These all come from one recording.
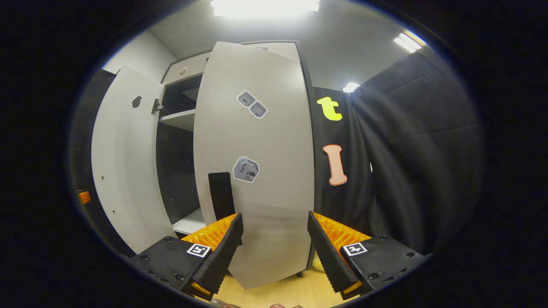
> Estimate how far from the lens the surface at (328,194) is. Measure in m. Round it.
0.80
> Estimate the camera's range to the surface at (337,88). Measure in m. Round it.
1.13
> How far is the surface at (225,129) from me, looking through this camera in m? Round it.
0.27
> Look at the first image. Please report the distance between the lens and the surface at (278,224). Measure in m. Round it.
0.28
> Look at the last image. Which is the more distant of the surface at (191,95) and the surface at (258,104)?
surface at (191,95)
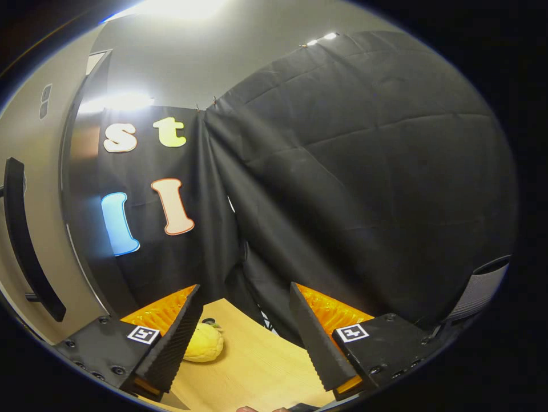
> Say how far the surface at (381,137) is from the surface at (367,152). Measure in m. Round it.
0.08
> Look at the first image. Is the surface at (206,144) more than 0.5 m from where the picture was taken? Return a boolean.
False
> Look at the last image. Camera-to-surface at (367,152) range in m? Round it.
0.52
